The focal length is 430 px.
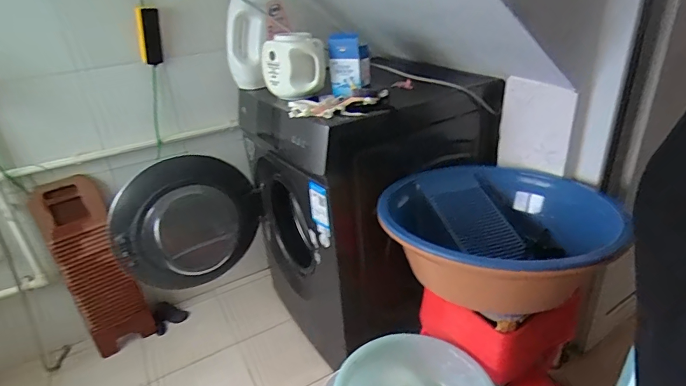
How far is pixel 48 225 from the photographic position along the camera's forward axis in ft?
4.737

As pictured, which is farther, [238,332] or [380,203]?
[238,332]

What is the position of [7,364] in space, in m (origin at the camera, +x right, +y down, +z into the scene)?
(-1.220, 0.624, 1.559)

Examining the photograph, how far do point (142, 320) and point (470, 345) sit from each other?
1289 millimetres

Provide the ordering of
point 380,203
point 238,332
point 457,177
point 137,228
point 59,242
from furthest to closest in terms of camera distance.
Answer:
point 238,332, point 59,242, point 137,228, point 457,177, point 380,203

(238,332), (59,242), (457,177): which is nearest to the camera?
(457,177)

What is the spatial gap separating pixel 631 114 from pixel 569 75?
8.22 inches

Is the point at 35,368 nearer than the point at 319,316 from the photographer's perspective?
No

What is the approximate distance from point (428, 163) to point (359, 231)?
0.262 m

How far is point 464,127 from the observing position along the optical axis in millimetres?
1181

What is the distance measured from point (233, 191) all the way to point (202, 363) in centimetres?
63.3

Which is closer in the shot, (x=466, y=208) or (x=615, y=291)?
(x=466, y=208)

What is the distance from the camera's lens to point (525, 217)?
1016mm

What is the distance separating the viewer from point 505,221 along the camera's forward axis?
3.360ft

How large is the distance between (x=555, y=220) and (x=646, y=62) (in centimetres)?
41.5

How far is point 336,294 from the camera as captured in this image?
1.384 m

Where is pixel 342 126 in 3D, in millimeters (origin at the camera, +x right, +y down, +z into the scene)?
(-1, -149, 957)

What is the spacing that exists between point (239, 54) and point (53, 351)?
1306mm

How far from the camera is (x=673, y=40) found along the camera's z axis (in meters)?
0.940

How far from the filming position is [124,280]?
1.609 m

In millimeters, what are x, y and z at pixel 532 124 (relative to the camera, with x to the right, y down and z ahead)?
(493, -177, 1116)

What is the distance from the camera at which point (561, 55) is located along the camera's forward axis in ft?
3.010

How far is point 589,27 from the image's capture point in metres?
0.906
